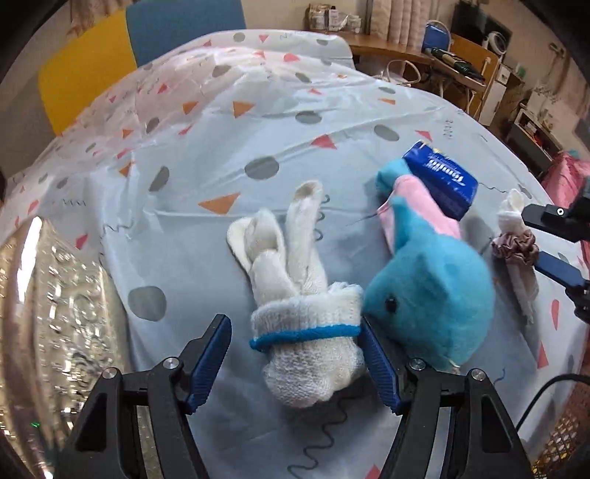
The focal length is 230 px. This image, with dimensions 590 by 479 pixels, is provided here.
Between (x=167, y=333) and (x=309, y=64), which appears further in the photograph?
(x=309, y=64)

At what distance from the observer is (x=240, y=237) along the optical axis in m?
0.157

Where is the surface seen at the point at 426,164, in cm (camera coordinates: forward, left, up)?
(15.8, -11.5, 8.1)

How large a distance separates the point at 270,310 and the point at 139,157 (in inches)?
10.17

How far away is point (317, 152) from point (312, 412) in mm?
214

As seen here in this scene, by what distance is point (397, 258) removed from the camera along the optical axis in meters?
0.091

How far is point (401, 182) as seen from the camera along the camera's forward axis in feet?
0.425

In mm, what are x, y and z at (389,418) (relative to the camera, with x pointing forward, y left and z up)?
(100, -57, -95)

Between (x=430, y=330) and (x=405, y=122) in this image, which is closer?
(x=430, y=330)

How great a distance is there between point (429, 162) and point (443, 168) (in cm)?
1.4

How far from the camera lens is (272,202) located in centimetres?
17.5

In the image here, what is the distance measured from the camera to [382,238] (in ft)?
0.516

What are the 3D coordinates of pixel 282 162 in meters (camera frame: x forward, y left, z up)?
(0.197, 0.010, 0.089)

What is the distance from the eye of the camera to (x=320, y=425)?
0.101 metres

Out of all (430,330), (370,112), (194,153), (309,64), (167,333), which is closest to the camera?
(430,330)

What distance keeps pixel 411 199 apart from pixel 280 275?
0.296 ft

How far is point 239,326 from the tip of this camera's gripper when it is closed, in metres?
0.033

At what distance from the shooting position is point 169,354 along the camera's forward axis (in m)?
0.116

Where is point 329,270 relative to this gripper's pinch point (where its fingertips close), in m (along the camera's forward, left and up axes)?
(0.018, -0.024, 0.027)

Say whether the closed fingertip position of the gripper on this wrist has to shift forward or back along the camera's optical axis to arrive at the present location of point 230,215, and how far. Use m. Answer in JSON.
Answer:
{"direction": "forward", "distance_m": 0.040}

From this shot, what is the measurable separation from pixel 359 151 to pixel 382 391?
20.9 cm

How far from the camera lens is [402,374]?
0.066 meters

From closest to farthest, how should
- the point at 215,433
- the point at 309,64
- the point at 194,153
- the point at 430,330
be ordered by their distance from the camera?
the point at 430,330
the point at 215,433
the point at 194,153
the point at 309,64

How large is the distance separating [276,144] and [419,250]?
0.599 feet

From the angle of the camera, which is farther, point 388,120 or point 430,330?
point 388,120

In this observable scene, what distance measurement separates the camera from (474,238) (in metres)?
0.155

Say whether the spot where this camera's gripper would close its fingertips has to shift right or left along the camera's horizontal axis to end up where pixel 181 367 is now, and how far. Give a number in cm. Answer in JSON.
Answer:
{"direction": "left", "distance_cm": 4.1}
